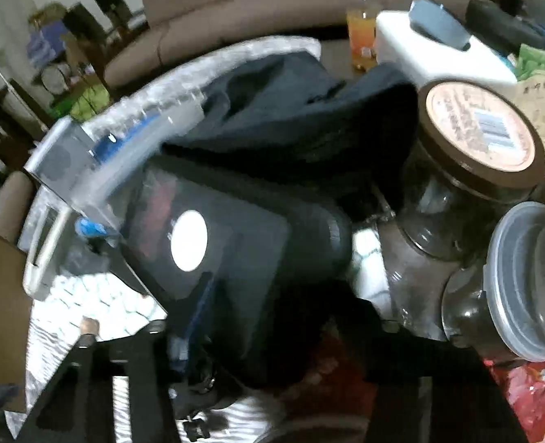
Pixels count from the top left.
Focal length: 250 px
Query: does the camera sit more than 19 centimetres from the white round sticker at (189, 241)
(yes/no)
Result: No
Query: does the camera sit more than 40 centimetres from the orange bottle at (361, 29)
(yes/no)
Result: No
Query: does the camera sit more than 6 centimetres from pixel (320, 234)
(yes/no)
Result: Yes
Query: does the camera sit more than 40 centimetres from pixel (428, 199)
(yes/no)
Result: No
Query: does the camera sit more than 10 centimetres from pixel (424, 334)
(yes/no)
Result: Yes
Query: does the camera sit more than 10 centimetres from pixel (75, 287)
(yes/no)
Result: Yes
